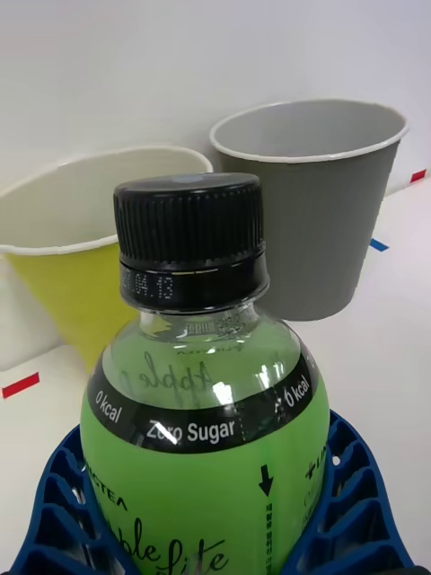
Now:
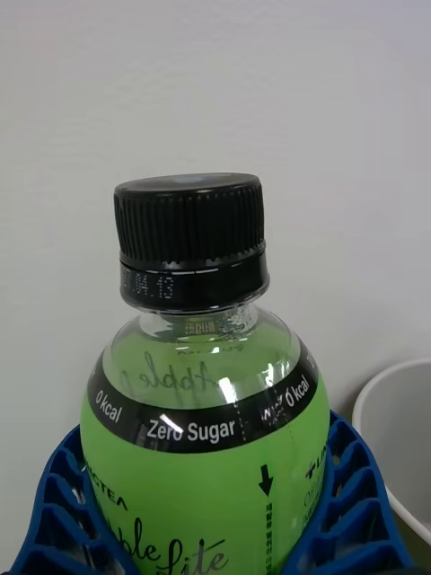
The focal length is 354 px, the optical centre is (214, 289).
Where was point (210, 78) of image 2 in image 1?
out of view
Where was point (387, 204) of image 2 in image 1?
out of view
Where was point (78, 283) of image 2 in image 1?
out of view
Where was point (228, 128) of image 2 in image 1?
out of view
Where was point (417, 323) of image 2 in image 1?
[281, 73]
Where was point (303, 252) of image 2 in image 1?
out of view
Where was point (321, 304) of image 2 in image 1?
[186, 26]
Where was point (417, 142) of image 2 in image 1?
out of view
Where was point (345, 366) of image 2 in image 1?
[217, 94]
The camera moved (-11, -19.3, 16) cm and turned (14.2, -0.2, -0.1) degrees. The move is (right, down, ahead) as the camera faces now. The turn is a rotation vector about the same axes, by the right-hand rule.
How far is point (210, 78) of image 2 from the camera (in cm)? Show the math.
Same point in image 1: out of view, so can't triangulate
Estimated depth ≈ 19.9 cm
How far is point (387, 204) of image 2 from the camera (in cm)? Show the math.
Same point in image 1: out of view, so can't triangulate
Estimated depth ≈ 27.7 cm
